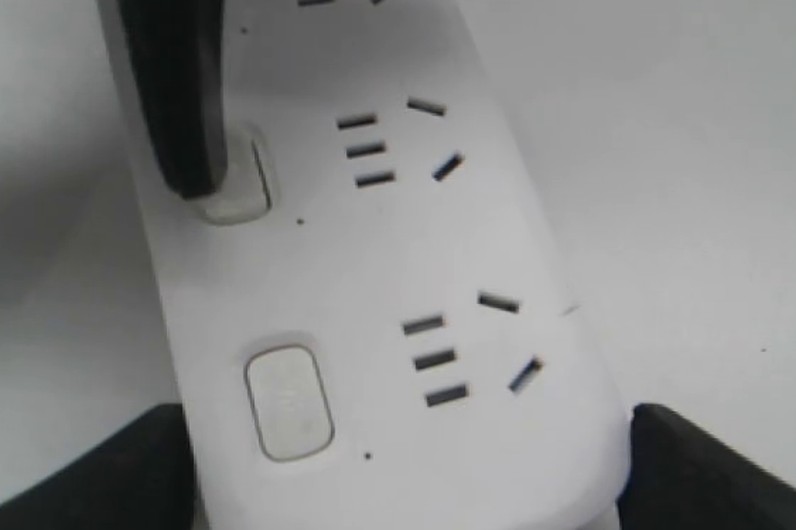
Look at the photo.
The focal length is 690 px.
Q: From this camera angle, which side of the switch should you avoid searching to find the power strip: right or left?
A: left
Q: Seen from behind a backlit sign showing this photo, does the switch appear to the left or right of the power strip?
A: right
